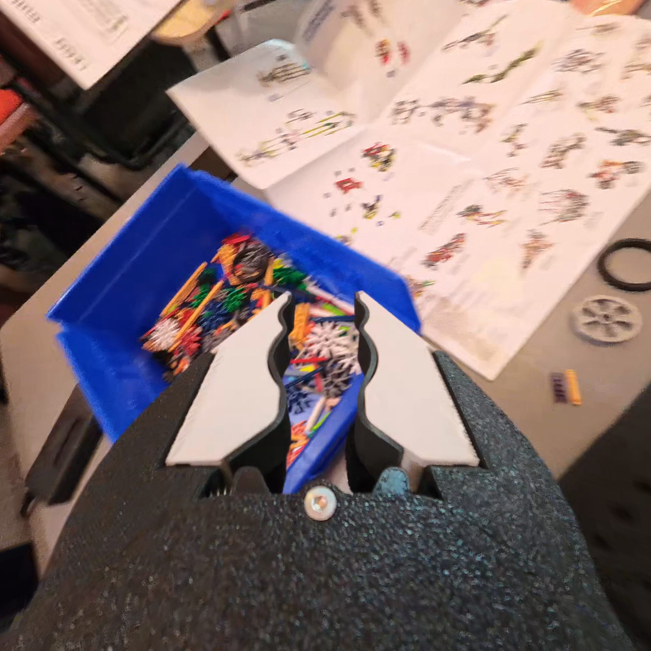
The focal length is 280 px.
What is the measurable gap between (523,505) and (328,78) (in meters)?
0.47

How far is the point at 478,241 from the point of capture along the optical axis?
0.26 m

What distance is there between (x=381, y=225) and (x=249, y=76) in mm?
228

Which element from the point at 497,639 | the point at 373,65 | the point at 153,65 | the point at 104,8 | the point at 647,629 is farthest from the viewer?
the point at 153,65

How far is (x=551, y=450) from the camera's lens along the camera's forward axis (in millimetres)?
199

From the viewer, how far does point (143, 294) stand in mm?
333

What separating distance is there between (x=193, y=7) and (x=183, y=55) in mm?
1117

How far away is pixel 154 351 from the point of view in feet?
1.12

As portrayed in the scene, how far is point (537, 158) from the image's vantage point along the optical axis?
266 millimetres

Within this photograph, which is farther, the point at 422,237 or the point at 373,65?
the point at 373,65

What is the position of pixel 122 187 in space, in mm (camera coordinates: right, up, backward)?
(-1375, 946, -1899)

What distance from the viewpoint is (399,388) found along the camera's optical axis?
0.08m

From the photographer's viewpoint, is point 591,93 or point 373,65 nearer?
point 591,93

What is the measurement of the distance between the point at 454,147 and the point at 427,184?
5.1 centimetres

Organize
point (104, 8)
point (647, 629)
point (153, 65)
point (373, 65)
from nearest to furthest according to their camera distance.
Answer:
1. point (647, 629)
2. point (104, 8)
3. point (373, 65)
4. point (153, 65)

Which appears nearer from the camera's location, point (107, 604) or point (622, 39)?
point (107, 604)

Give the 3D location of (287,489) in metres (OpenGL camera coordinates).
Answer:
(-0.027, -0.116, -0.197)

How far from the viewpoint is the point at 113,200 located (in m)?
1.64

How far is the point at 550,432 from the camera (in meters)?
0.20

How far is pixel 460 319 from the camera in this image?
24.8cm

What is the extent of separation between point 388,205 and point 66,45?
0.32 metres

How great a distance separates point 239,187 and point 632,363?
468 millimetres

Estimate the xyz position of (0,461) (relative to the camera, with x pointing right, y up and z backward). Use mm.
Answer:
(-1645, -690, -1417)
